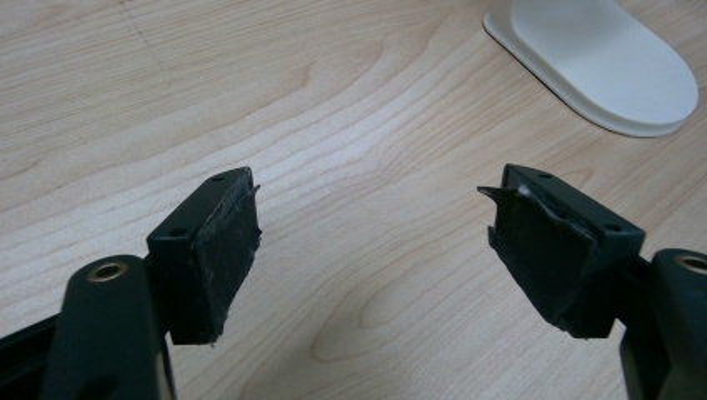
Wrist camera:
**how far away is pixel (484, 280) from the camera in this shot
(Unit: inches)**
approximately 6.2 inches

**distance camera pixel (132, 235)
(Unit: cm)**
approximately 14.4 centimetres

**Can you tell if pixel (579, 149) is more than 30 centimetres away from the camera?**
nope

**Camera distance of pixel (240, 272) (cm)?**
approximately 9.4 centimetres

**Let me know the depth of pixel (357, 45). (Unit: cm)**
approximately 21.4 centimetres

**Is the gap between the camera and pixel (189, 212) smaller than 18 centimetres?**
yep

